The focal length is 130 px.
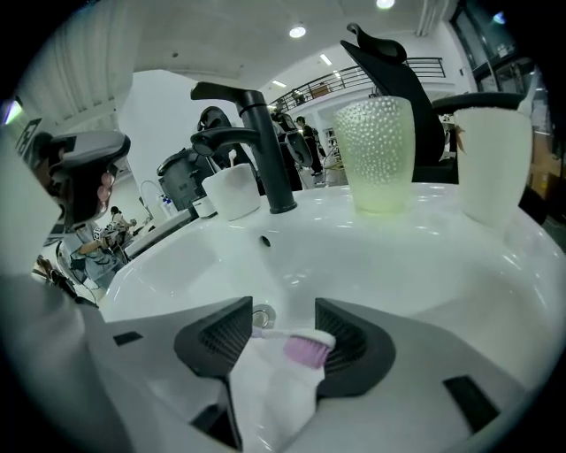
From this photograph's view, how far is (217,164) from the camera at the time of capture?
3.379 ft

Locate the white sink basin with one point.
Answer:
(416,257)

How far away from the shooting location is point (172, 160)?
3.138 feet

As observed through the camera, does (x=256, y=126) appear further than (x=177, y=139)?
No

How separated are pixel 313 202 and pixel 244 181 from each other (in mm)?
128

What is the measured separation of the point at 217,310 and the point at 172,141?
285.5 centimetres

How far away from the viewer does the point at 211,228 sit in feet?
0.882

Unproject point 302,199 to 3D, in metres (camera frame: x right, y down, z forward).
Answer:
(0.033, -0.054, 0.218)

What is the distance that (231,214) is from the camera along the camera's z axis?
0.795 ft

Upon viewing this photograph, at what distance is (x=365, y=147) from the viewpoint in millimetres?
100

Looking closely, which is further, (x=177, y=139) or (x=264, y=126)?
(x=177, y=139)

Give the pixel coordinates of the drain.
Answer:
[263,316]

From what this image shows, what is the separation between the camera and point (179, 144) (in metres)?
1.730

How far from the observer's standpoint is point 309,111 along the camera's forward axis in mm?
3942

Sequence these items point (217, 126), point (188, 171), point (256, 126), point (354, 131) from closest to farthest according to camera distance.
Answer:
1. point (354, 131)
2. point (256, 126)
3. point (217, 126)
4. point (188, 171)

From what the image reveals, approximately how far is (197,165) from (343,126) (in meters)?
1.461

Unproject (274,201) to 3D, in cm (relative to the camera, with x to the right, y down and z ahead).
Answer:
(-1.3, -4.5, 19.3)

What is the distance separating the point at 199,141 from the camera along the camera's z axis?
0.341ft

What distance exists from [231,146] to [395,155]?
1051 mm
